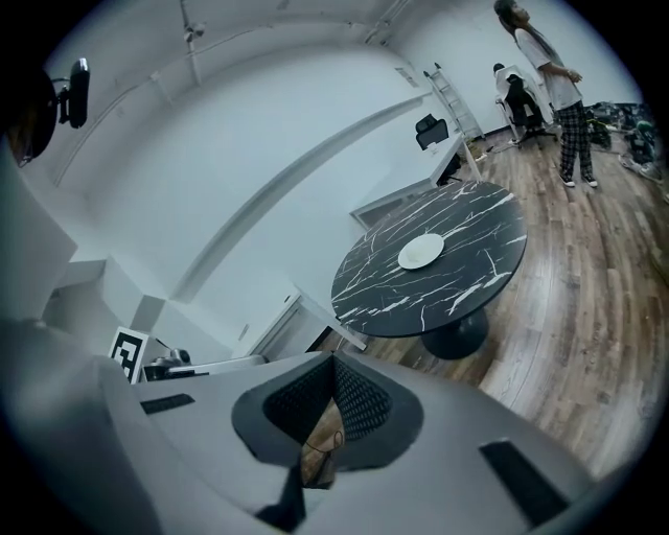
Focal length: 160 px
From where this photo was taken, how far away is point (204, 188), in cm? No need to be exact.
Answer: Approx. 105 cm.
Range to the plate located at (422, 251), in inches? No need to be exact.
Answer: Approx. 18 in.
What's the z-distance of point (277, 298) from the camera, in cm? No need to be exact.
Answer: Approx. 128 cm.
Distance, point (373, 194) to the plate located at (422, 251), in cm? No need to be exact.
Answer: Approx. 117 cm.
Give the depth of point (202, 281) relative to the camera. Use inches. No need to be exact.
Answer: Approx. 47 in.
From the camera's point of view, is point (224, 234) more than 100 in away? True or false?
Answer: False.
